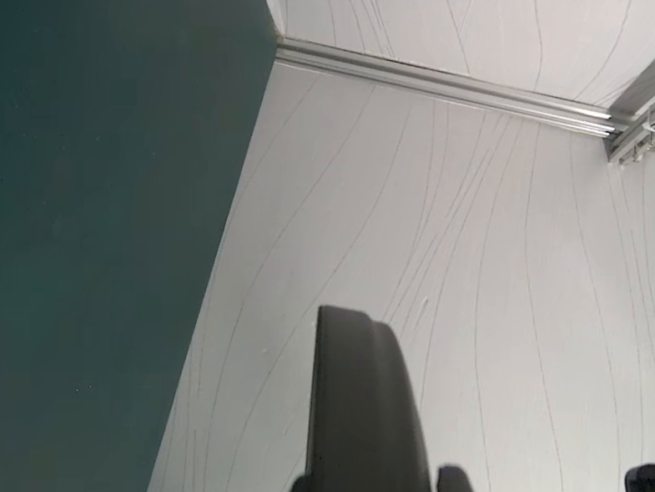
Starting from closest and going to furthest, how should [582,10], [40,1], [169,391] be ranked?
[40,1], [582,10], [169,391]

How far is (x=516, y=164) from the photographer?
82.8cm

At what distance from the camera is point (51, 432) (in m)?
0.489

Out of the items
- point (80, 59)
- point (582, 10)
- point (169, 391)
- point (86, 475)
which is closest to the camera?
point (80, 59)

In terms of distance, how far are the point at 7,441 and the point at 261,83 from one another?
1.806ft

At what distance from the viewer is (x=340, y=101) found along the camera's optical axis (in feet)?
2.801

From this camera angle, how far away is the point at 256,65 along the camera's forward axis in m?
0.788

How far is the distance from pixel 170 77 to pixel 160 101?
25 mm

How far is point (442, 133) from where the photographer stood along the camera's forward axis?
0.841 metres

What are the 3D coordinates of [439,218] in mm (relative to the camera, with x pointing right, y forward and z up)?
(168, 819, 41)

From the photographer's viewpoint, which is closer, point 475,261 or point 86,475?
point 86,475

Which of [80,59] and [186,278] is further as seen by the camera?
[186,278]

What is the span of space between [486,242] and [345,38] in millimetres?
352

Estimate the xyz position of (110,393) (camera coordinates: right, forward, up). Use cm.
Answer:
(-20.8, 57.9, -13.1)

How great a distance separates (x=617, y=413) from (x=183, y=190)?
63.5 cm

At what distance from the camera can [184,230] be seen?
0.671m

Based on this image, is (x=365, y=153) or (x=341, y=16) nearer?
(x=341, y=16)

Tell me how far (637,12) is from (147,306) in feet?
2.074

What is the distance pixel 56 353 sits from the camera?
465 millimetres

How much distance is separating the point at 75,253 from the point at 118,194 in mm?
64

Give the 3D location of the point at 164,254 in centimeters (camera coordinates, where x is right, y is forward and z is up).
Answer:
(-17.2, 62.3, -0.5)

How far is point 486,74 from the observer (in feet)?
2.661

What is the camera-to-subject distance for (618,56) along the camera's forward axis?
0.693 m
